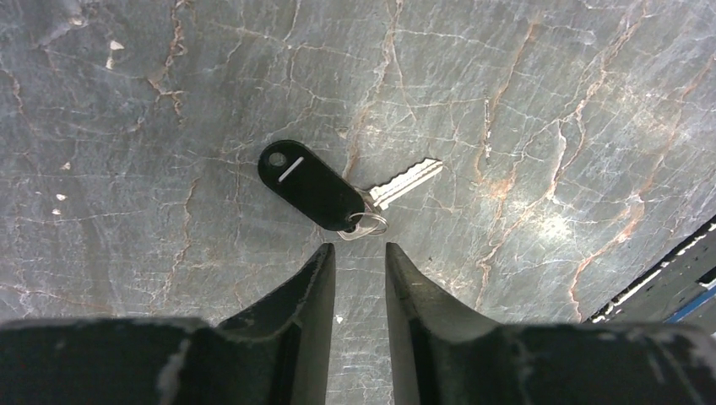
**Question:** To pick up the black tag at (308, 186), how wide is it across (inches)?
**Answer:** 0.8 inches

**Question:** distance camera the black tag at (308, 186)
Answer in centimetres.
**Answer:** 14.2 centimetres

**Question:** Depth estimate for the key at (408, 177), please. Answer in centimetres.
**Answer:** 15.2 centimetres

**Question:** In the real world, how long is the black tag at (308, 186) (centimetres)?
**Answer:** 4.8 centimetres

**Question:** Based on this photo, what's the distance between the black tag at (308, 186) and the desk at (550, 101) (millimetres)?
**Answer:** 101 millimetres

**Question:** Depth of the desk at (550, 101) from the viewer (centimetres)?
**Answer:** 14.4 centimetres

